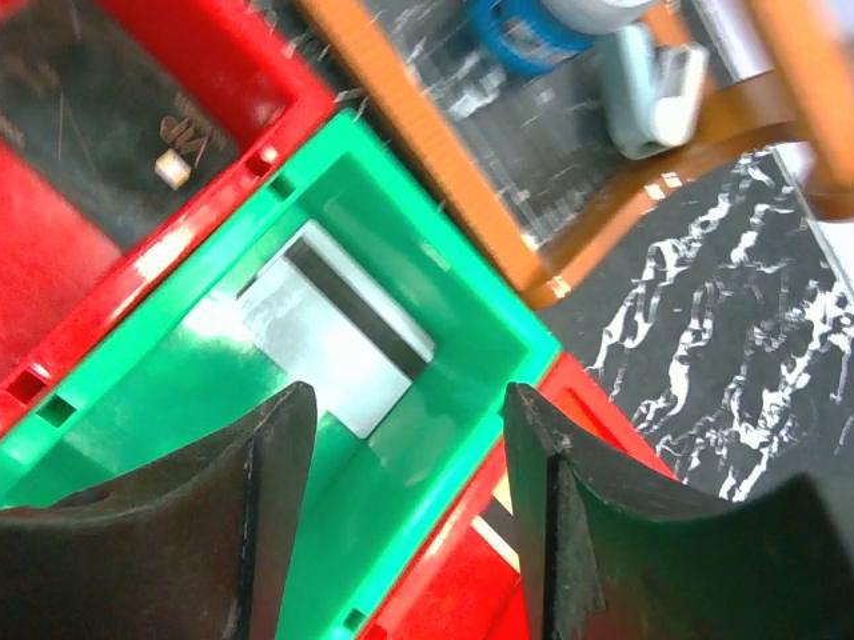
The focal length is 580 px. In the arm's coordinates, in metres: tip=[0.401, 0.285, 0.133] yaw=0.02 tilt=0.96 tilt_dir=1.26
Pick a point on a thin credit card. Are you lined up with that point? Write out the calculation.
Thin credit card: pixel (55, 79)
Spot straight below the gripper: (301, 370)
Error right in the picture ~ -0.092 m
Error up in the picture ~ 0.110 m
Picture right, in the arm's axes = (cos(yaw), sin(yaw)) = (cos(0.02), sin(0.02)) = (1.000, 0.020)
Picture up, in the arm's axes = (-sin(yaw), cos(yaw)) = (-0.020, 1.000)
Move = error right * picture right + error up * picture up = -0.092 * (1.000, 0.020) + 0.110 * (-0.020, 1.000) = (-0.094, 0.108) m
Target = tip + move = (0.401, 0.285) + (-0.094, 0.108) = (0.307, 0.393) m
Length of the move = sqrt((-0.094)**2 + 0.108**2) = 0.143 m
Lined up (within 0.02 m)? 0.143 >= 0.02, so no
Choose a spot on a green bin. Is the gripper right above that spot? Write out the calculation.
Green bin: pixel (178, 374)
Spot straight below the gripper: (301, 370)
Error right in the picture ~ -0.050 m
Error up in the picture ~ 0.000 m
Picture right, in the arm's axes = (cos(yaw), sin(yaw)) = (cos(0.02), sin(0.02)) = (1.000, 0.020)
Picture up, in the arm's axes = (-sin(yaw), cos(yaw)) = (-0.020, 1.000)
Move = error right * picture right + error up * picture up = -0.050 * (1.000, 0.020) + 0.000 * (-0.020, 1.000) = (-0.050, -0.001) m
Target = tip + move = (0.401, 0.285) + (-0.050, -0.001) = (0.351, 0.284) m
Length of the move = sqrt((-0.050)**2 + (-0.001)**2) = 0.050 m
Lined up (within 0.02 m)? 0.050 >= 0.02, so no
